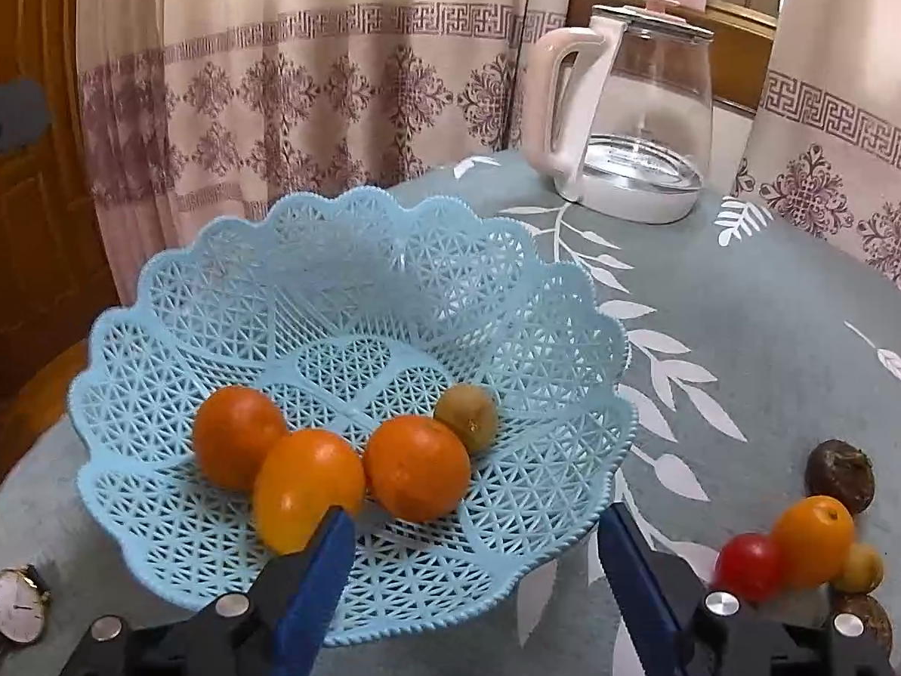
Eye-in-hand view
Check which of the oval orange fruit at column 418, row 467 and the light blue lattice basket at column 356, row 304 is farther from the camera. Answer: light blue lattice basket
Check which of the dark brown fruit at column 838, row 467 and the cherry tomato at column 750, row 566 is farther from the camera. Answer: dark brown fruit
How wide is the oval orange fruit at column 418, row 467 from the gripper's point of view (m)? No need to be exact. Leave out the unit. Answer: 0.04
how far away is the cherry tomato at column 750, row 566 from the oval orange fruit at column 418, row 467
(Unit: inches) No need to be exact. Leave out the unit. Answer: 5
